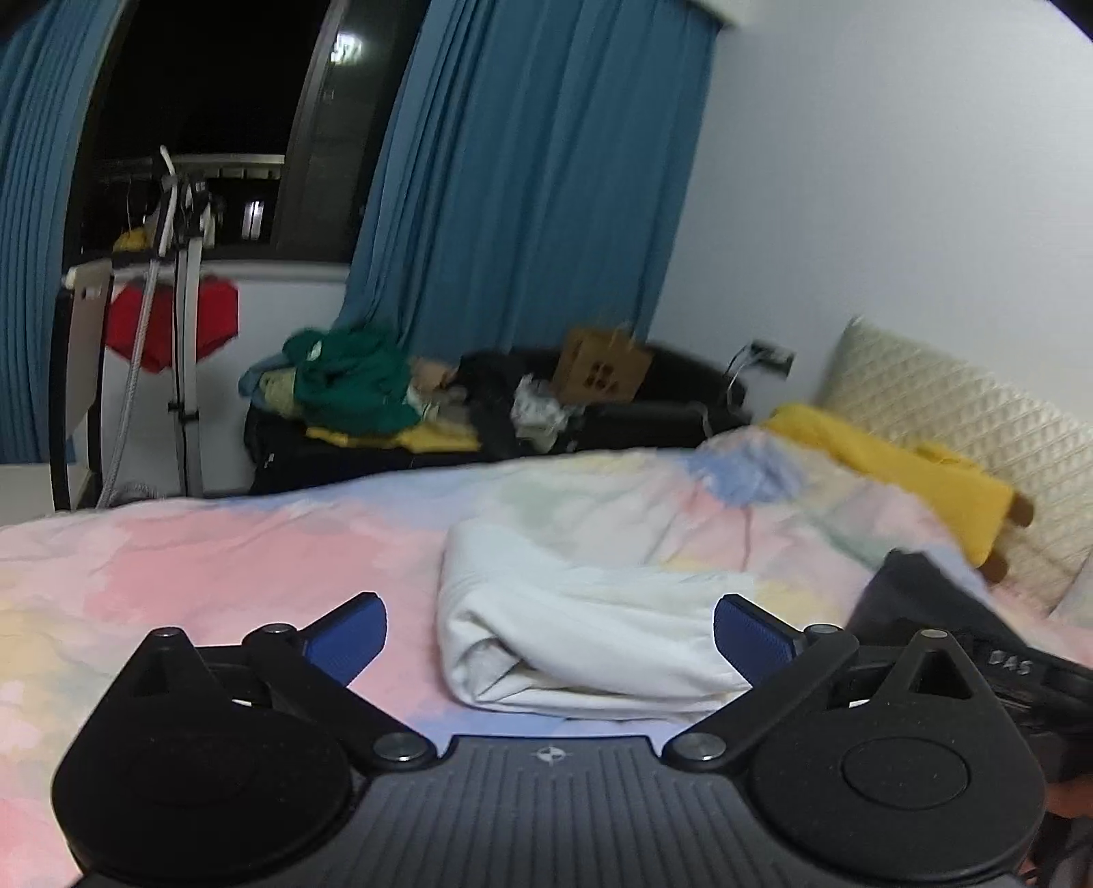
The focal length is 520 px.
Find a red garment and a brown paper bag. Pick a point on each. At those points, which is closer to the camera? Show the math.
Red garment: pixel (205, 322), depth ≈ 114.3 cm
Brown paper bag: pixel (602, 369), depth ≈ 198.8 cm
Depths: 114.3 < 198.8
Answer: red garment
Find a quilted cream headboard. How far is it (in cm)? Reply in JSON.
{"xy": [957, 424], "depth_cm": 110.8}
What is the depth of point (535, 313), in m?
2.036
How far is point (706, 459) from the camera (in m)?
1.175
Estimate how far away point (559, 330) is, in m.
2.123
